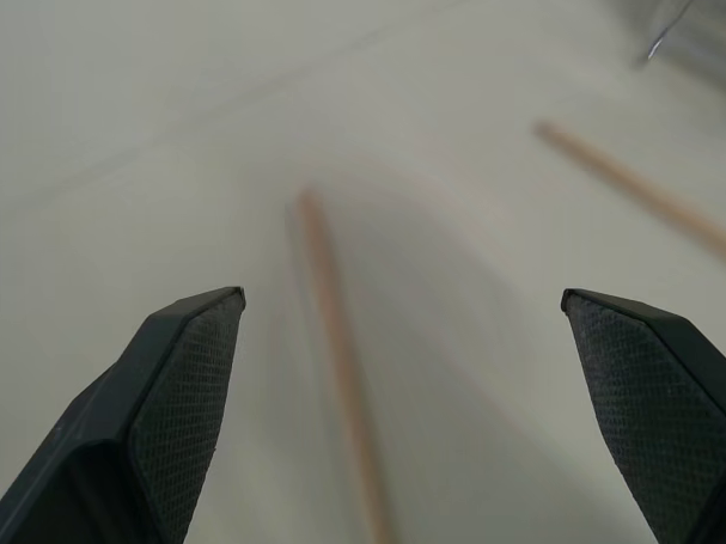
- Please estimate how far point <681, 532> lies from point <620, 407>. In centimetres, please. Tell me briefly.
- About 2.1 cm, straight-line.
- Tell me how far into the scene point <571, 156> sits, measured from the camera. In centimetres, please. Tell me briefly.
- Close to 20.5 cm.
- Estimate the true distance between point <711, 453> and point <667, 208>. In centimetres, please. Tell me briefly.
- roughly 16.0 cm
- I need to know which is nearer the camera, point <592, 387> or point <310, 291>. Answer in a sentence.
- It's point <592, 387>.
- What depth does the camera see point <620, 407> at? In centimetres, please. Answer in a sentence.
- I'd say 8.3 cm.
